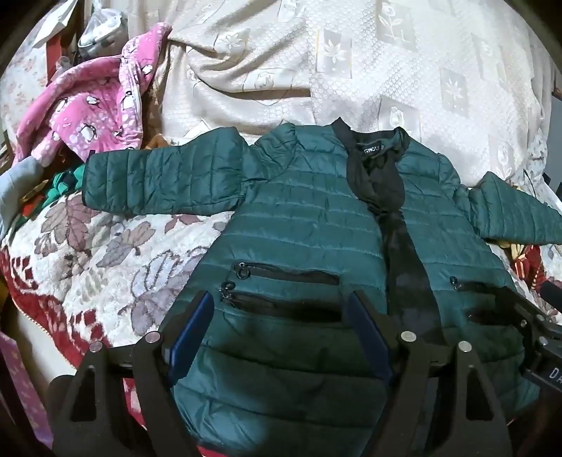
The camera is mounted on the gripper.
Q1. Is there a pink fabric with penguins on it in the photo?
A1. Yes, there is

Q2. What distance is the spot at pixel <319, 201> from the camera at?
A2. Estimated at 335 millimetres.

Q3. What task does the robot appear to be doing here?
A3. Handling or folding a jacket

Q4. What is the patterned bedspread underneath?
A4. The green jacket

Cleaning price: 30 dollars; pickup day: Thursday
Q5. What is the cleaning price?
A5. The cleaning price is 30 dollars.

